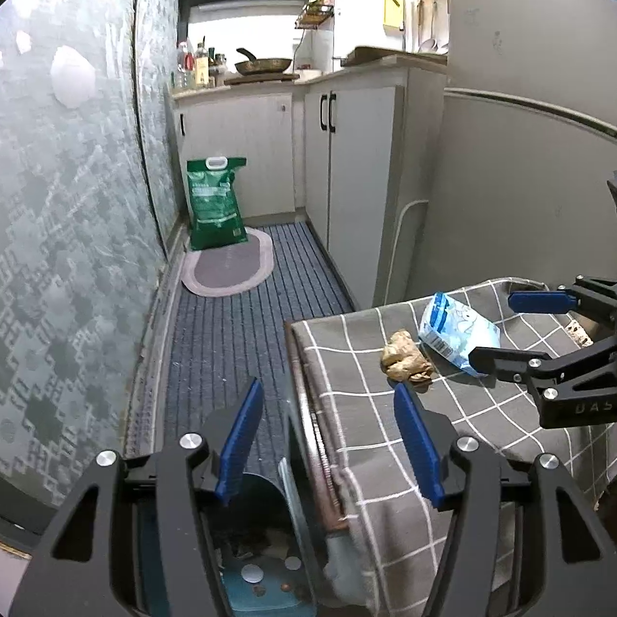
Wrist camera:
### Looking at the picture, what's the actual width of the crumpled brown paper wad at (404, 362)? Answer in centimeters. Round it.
3

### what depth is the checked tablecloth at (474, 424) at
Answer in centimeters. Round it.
19

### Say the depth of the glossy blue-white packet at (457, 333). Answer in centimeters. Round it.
23

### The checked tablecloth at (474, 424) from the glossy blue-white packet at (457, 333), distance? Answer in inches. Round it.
3

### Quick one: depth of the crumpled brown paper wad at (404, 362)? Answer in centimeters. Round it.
22

